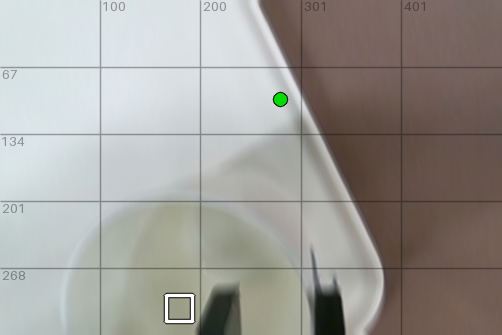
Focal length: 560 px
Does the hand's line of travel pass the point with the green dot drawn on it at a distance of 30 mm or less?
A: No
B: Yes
A
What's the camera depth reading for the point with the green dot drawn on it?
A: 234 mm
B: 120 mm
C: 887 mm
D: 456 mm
A
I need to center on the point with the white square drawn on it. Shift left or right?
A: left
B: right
A
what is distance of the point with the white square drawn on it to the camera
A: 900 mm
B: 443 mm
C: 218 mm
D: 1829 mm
C
